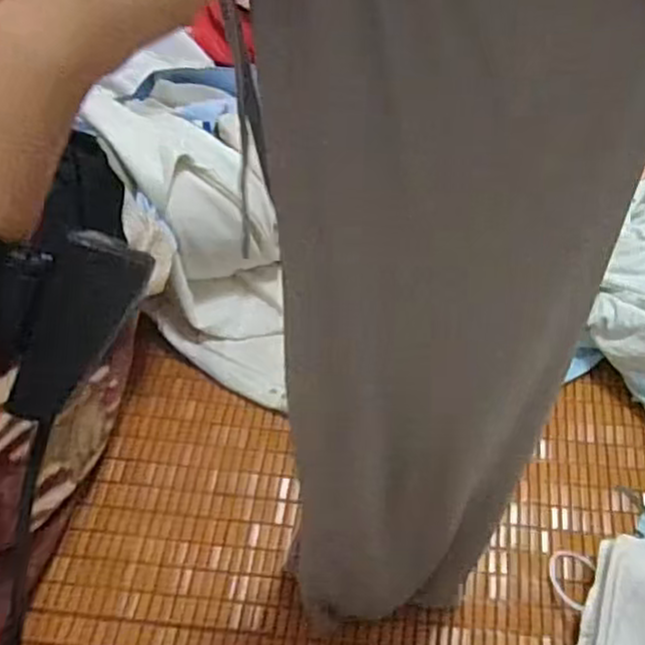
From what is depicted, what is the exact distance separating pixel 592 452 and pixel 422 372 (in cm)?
61.1

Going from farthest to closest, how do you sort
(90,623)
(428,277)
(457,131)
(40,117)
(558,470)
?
1. (558,470)
2. (90,623)
3. (428,277)
4. (457,131)
5. (40,117)

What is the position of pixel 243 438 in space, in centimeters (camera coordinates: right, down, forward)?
(-10.3, 15.8, 100.8)

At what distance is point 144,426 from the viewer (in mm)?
1014

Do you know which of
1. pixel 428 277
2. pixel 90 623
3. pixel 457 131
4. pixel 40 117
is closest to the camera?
pixel 40 117

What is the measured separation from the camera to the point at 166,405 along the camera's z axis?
103.2 centimetres

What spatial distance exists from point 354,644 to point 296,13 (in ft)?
2.474

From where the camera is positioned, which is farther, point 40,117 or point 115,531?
point 115,531

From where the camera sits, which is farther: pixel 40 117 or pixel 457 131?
pixel 457 131

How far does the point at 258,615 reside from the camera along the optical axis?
2.875 ft

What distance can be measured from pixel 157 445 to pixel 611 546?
1.971 ft

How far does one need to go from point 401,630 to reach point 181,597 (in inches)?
10.48

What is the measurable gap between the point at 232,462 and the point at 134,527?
0.469ft

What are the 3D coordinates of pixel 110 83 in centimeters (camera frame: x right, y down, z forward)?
(-39.8, -46.1, 138.7)

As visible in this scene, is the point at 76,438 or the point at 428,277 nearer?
the point at 428,277

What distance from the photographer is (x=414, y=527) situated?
0.648m

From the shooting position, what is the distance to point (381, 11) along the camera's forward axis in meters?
0.291

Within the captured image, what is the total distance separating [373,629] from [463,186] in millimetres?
667

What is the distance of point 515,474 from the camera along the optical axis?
2.019ft

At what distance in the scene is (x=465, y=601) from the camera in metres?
0.874

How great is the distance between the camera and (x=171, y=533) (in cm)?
93.5

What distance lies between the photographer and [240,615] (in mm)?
877

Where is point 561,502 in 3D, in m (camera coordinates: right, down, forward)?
(0.328, 0.244, 0.939)
